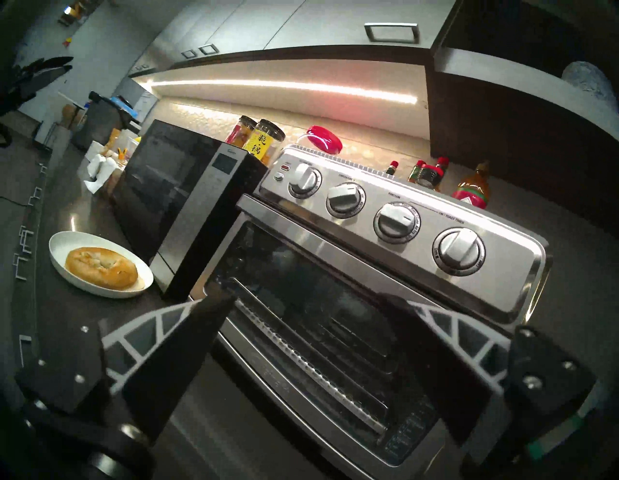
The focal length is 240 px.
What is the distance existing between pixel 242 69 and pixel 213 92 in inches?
20.67

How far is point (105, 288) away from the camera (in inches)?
11.40

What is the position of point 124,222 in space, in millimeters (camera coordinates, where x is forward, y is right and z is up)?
(550, -464, 30)

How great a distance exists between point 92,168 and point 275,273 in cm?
99.3

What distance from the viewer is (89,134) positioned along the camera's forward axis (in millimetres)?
1107

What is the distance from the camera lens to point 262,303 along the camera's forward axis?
0.32m

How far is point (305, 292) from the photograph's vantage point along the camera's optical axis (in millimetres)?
295

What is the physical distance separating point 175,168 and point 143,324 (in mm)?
517

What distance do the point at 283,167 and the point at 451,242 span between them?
254 mm

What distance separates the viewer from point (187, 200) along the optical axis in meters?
0.44

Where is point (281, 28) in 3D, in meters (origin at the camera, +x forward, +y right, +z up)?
(0.584, -0.070, 0.579)

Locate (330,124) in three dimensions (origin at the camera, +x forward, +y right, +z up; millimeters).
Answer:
(855, 89, 407)

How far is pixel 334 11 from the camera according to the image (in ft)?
1.64

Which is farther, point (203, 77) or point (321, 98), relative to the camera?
point (203, 77)

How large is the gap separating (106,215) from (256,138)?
0.48 meters

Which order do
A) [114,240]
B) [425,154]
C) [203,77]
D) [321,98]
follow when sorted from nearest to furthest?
1. [114,240]
2. [425,154]
3. [321,98]
4. [203,77]

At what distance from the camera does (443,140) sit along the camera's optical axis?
540 mm

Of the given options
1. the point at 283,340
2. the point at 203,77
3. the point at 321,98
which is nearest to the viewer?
the point at 283,340

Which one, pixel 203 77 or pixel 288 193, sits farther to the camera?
pixel 203 77

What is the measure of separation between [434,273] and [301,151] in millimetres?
256

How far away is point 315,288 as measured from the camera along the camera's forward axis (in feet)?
0.95

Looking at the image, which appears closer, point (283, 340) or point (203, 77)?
point (283, 340)

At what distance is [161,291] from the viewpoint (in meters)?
0.40
